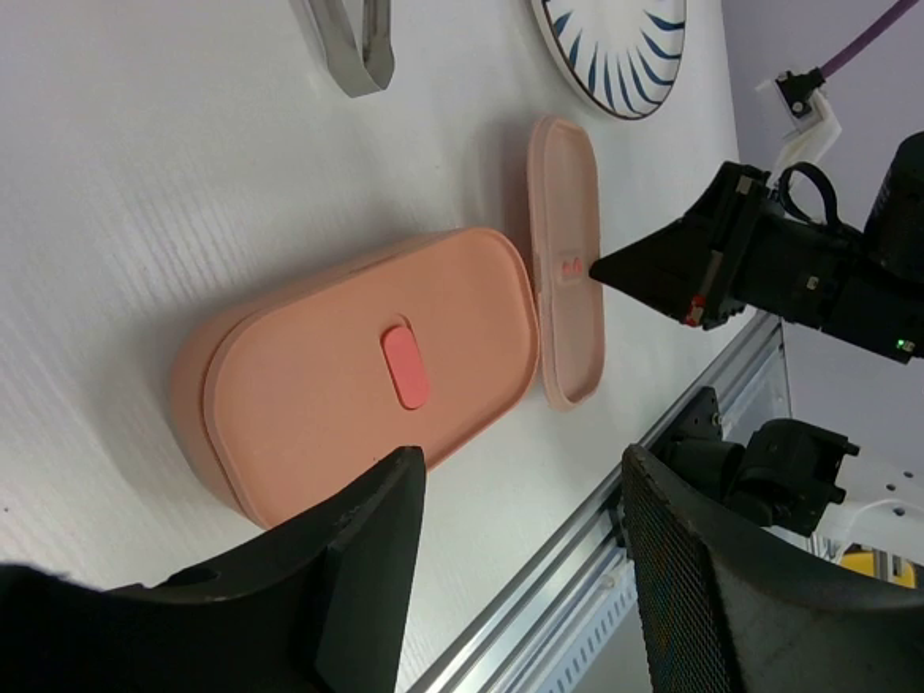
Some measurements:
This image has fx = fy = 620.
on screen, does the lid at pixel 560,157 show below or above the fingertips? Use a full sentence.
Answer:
In the photo, the lid at pixel 560,157 is above the fingertips.
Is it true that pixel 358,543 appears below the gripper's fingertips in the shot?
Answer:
Yes.
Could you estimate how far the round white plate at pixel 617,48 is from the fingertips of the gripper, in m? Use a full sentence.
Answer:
The gap from the gripper tips to the round white plate at pixel 617,48 is around 0.423 meters.
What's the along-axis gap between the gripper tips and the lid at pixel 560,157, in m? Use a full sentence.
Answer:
The forward offset of the lid at pixel 560,157 from the gripper's fingertips along the gripper's axis is 0.280 meters.
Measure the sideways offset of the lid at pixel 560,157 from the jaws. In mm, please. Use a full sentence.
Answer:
In the left-right direction, the lid at pixel 560,157 is displaced from the claw by 26 millimeters to the right.
